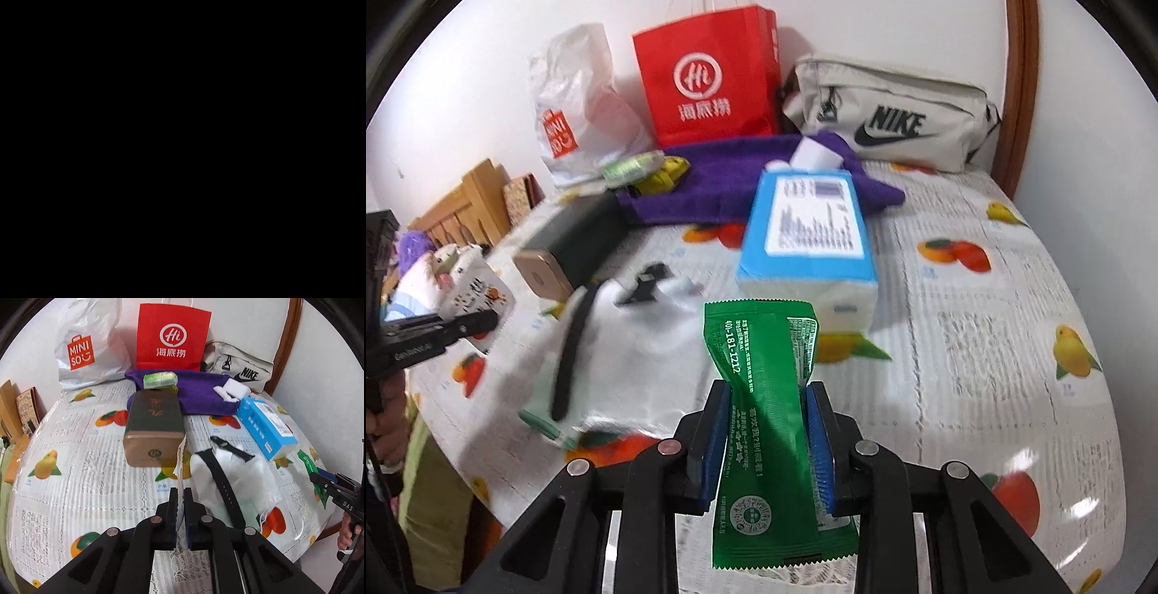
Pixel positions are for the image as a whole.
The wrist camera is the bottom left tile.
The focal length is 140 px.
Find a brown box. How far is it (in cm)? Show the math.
Position in the image: (154, 429)
Edge pixels: (126, 427), (184, 428)
Apparent span = √((184 − 126)² + (428 − 427)²) = 58 px
True span ≈ 7.5 cm
Distance = focal length × true span / apparent span = 140 × 7.5 / 58 = 18.1 cm
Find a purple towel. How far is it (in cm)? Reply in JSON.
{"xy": [199, 393], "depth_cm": 37.1}
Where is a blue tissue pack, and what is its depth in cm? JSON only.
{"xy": [266, 427], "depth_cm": 24.6}
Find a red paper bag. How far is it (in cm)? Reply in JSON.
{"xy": [173, 337], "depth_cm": 32.3}
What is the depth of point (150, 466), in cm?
20.5
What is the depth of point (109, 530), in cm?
6.3
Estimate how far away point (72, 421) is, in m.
0.238
